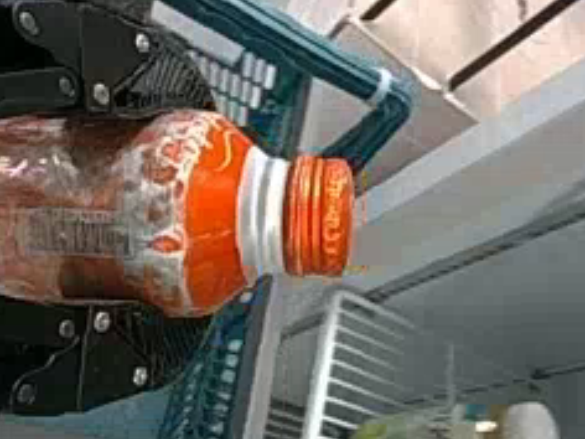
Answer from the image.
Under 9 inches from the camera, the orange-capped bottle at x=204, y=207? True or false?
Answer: true
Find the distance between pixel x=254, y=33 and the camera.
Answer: approx. 11.8 inches
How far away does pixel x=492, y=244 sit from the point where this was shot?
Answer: approx. 17.3 inches
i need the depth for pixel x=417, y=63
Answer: approx. 50.7 inches
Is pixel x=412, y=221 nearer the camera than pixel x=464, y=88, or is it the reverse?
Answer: pixel x=412, y=221
